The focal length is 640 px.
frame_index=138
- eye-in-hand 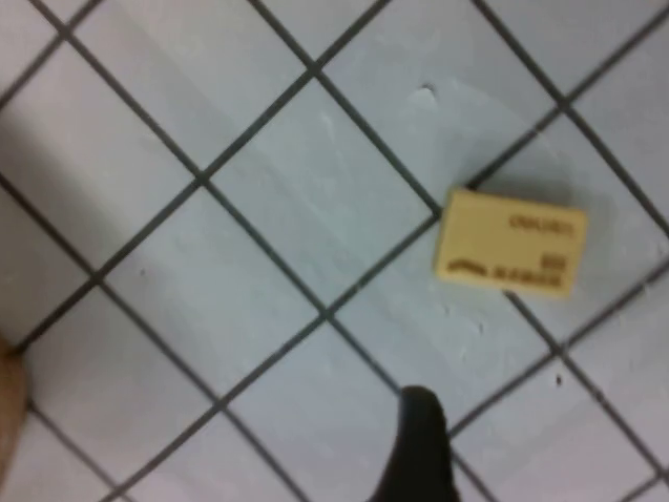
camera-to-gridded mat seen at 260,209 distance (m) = 0.178
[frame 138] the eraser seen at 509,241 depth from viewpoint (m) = 0.174
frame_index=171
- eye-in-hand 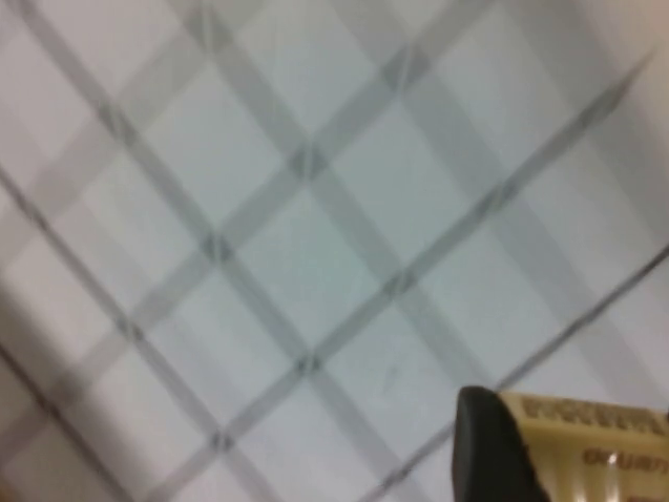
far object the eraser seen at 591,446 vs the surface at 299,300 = surface at 299,300
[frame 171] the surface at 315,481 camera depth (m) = 0.231
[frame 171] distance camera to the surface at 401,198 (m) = 0.220
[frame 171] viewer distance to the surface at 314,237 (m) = 0.224
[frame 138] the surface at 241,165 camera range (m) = 0.177
